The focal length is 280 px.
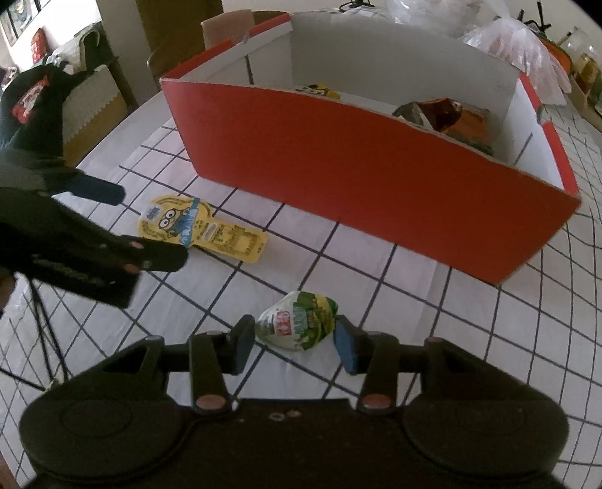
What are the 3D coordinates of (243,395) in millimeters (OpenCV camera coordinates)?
(-33, 86, 156)

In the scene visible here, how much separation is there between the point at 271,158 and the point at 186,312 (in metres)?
0.122

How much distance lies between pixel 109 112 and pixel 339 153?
75.35 inches

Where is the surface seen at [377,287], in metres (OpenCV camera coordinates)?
(0.056, 0.021, 0.186)

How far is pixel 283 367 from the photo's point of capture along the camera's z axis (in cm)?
16.4

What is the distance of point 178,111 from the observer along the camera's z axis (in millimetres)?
174

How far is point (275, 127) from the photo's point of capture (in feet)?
0.496

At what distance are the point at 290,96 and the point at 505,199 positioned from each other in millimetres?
121

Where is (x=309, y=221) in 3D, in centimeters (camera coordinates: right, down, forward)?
(1.1, -2.7, 21.6)

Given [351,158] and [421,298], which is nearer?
[351,158]

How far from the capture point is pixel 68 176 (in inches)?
5.84

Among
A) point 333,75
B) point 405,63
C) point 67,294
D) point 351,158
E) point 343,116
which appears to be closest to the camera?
point 343,116

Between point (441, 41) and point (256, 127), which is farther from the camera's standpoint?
point (441, 41)

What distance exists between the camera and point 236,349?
0.316 ft

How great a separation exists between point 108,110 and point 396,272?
76.70 inches

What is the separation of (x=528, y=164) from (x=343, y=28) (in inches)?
9.55

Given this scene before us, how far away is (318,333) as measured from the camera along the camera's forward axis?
5.52 inches

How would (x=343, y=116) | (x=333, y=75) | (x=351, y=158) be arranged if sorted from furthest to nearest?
(x=333, y=75)
(x=351, y=158)
(x=343, y=116)

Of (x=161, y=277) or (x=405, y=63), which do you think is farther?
(x=405, y=63)

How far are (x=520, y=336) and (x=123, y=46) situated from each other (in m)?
2.267

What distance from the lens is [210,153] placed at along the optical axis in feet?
0.678

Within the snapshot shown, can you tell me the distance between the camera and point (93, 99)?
1.164 meters

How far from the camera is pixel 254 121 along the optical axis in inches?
6.05
